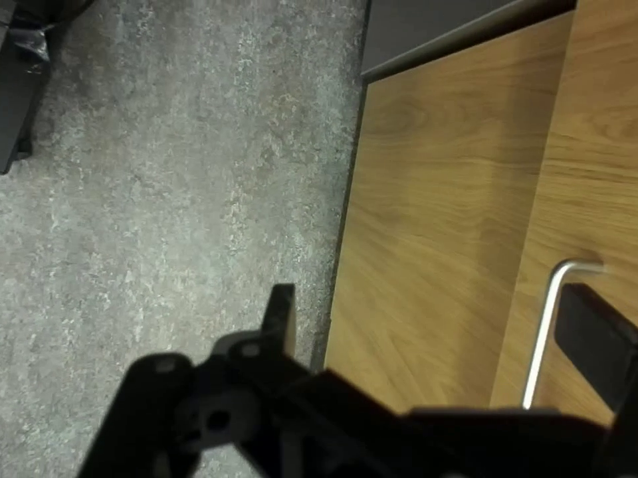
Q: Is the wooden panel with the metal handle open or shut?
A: It appears to be shut.
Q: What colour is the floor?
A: Mottled grey.
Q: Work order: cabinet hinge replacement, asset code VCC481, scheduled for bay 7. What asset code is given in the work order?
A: VCC481
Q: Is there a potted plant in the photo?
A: No, there isn't.
Q: Need the farther of the surface at (162,358) and the wooden cabinet door at (433,233) from the camera. Reply in plain English.
A: Depth comparison of the surface at (162,358) and the wooden cabinet door at (433,233): the farther is the wooden cabinet door at (433,233).
Q: If you measured straight from the surface at (66,311) to the wooden cabinet door at (433,233) with a ruler, what would you get? Roughly is fine. Reply in plain English.
A: The actual distance between the surface at (66,311) and the wooden cabinet door at (433,233) is close to 779 mm.
